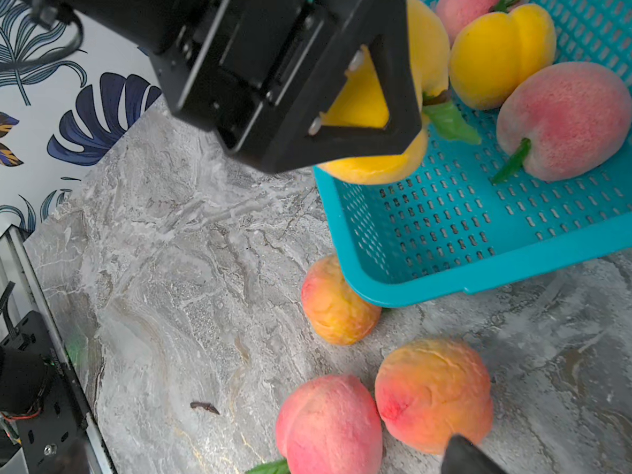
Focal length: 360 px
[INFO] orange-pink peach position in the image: (433, 390)
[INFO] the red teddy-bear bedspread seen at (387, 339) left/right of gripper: not in frame
